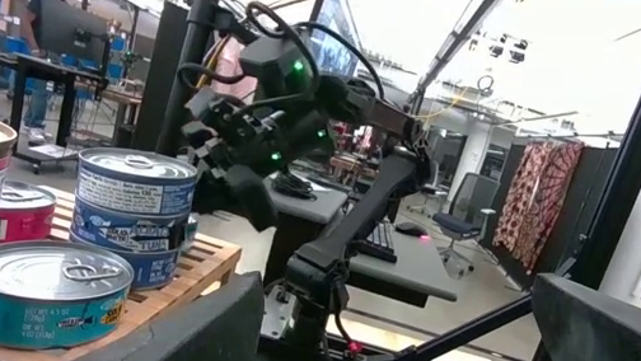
**Question:** Can you tell me whether the blue-labelled tin at x=135, y=182 is more than 0.1m from the gripper's fingertips in a straight line? Return a boolean.
**Answer:** True

**Question:** In terms of horizontal position, does the teal tin at x=56, y=285 sit left of the gripper? Return a boolean.
**Answer:** True

**Question:** In the frame, which way do you look from the blue-labelled tin at x=135, y=182 to find the teal tin at x=56, y=285: down or up?
**Answer:** down

